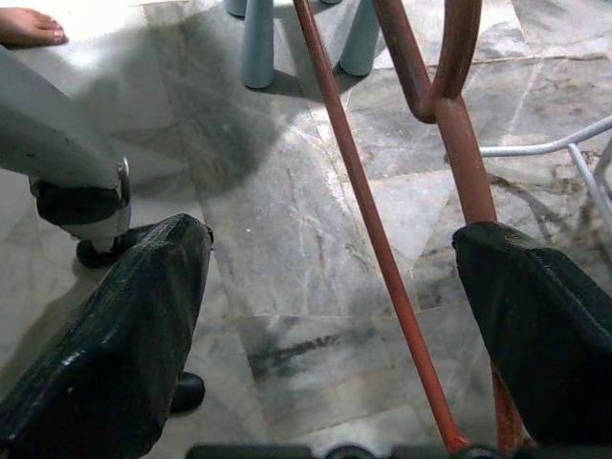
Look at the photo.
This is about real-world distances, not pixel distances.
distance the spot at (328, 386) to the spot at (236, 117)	62.8 cm.
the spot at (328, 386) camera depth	74.8 cm.
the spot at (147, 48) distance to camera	95.4 cm.
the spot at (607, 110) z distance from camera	108.6 cm.
